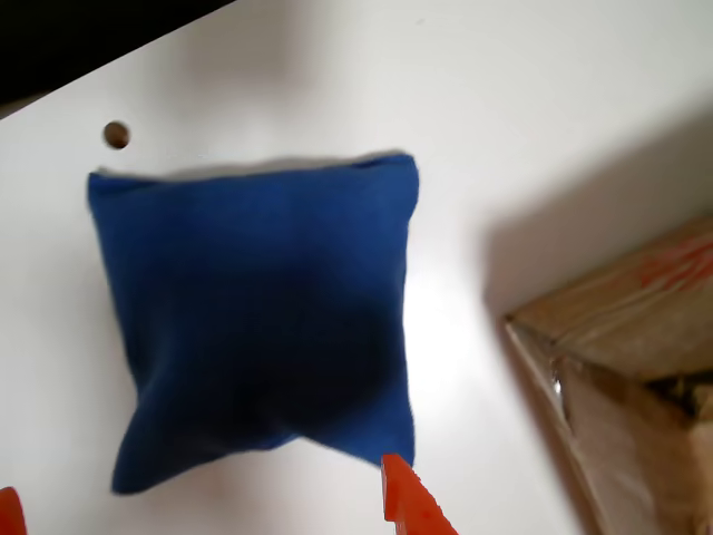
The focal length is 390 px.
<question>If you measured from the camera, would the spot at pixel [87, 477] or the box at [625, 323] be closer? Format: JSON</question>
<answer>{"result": "box at [625, 323]"}</answer>
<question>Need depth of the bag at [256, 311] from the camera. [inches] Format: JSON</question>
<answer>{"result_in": 4.4}</answer>
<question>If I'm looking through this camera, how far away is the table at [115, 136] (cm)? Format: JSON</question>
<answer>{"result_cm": 11.3}</answer>
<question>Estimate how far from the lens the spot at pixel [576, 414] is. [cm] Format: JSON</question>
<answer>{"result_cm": 9.4}</answer>
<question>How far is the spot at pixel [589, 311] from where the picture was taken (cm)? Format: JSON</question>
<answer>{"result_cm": 9.8}</answer>
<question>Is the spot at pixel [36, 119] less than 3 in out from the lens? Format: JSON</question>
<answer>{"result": false}</answer>
